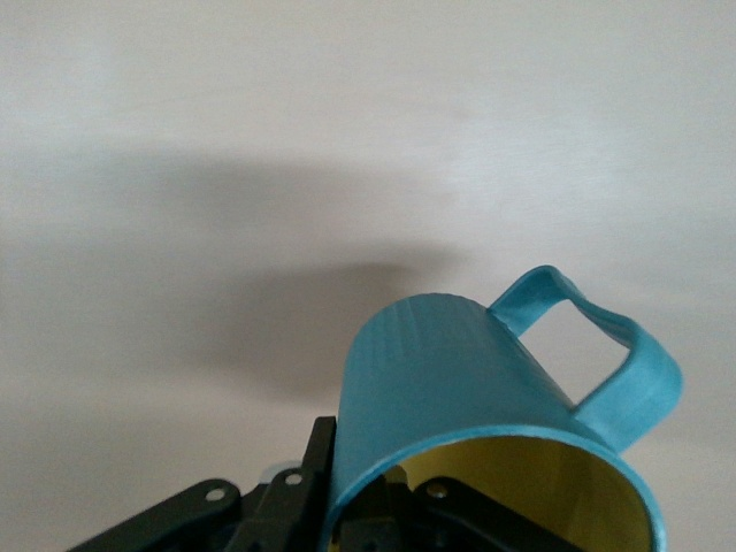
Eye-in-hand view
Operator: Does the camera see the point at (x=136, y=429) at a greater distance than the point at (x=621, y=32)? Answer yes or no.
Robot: yes
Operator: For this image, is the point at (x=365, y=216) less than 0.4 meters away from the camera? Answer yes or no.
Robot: yes
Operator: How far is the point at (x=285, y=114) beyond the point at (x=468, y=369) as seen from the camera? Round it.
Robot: 0.12 meters
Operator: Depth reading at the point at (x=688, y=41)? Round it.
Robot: 0.23 meters
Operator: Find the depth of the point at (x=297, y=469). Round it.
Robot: 0.12 meters
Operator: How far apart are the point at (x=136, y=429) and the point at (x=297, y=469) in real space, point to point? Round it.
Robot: 0.22 meters
